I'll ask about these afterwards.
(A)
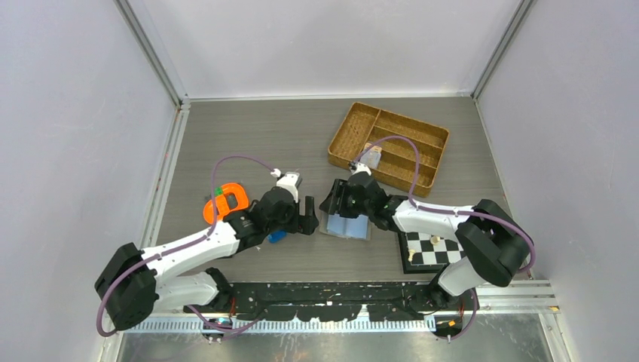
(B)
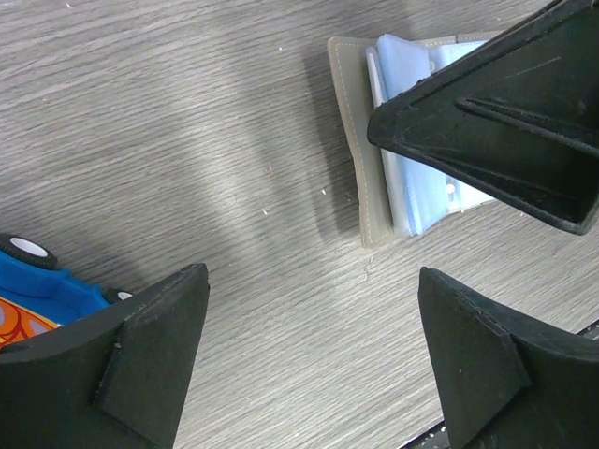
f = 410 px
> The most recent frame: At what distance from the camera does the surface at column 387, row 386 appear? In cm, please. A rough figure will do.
Roughly 25 centimeters.
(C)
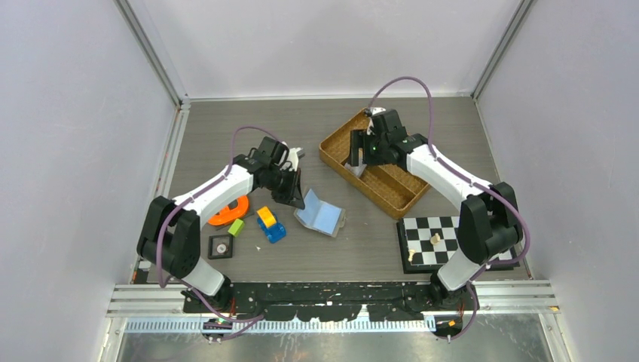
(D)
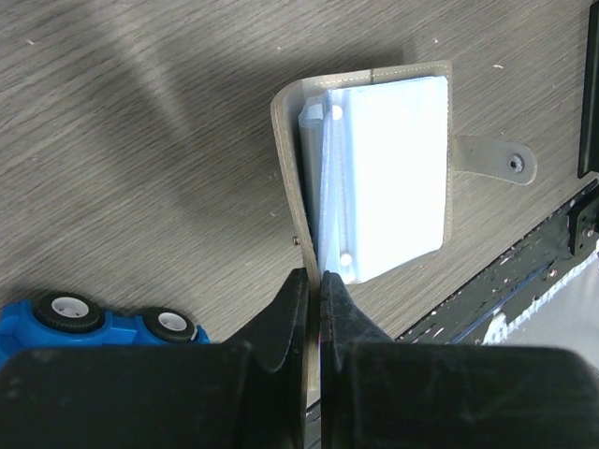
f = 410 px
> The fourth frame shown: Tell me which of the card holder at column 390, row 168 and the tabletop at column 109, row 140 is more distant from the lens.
The card holder.
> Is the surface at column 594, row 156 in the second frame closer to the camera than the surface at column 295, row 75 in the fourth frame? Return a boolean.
True
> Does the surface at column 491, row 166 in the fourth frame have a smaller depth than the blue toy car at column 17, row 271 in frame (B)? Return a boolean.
False
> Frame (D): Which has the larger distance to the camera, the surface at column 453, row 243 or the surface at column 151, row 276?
The surface at column 453, row 243.
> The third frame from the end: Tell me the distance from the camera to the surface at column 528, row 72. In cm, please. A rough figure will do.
Roughly 12 centimeters.
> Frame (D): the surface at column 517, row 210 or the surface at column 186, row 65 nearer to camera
The surface at column 186, row 65.
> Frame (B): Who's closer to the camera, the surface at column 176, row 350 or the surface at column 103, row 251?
The surface at column 176, row 350.
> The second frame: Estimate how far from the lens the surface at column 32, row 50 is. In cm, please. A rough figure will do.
Roughly 18 centimeters.
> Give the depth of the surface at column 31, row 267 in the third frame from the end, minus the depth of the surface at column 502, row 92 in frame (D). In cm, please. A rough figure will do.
-11 centimeters.
